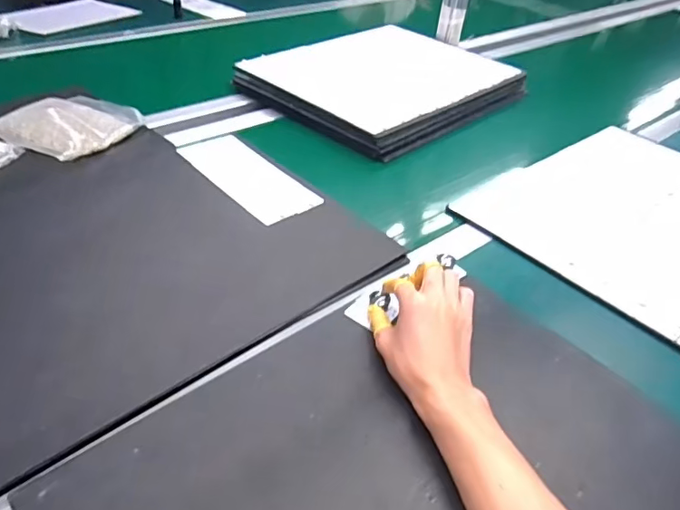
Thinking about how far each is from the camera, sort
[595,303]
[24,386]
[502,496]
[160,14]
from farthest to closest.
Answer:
[160,14]
[595,303]
[24,386]
[502,496]

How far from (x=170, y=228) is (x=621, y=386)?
1.702ft

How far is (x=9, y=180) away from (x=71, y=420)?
40.8 centimetres

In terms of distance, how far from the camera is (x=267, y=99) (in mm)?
938

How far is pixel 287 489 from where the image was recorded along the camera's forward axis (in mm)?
412

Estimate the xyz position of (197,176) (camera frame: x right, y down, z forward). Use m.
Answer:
(-0.196, -0.108, 0.721)

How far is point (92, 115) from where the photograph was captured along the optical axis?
81.3 centimetres

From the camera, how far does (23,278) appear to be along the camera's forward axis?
22.00 inches

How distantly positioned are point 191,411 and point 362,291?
8.68 inches

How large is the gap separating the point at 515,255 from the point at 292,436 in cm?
36.8

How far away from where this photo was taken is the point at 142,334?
0.520 meters

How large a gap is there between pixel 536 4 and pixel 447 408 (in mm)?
2134

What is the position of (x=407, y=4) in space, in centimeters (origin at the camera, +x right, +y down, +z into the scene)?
(31.0, -115.2, 244.9)

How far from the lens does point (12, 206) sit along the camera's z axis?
25.32 inches

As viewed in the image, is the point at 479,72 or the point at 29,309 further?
the point at 479,72

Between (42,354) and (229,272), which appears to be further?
(229,272)

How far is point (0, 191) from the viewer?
66.3 centimetres

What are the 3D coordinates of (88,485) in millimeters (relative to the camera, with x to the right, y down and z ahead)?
(-189, 173, 392)

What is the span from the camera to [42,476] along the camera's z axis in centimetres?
39.0

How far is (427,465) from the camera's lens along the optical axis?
1.420ft

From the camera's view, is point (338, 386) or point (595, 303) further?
point (595, 303)

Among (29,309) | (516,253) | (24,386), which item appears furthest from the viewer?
(516,253)

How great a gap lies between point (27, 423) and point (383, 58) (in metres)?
0.953
